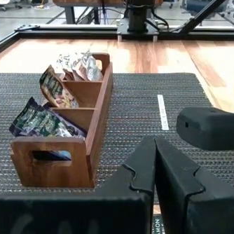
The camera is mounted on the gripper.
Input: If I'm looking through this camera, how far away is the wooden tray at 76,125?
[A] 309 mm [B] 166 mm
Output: [A] 309 mm
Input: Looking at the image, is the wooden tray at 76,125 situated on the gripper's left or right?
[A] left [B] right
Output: [A] left
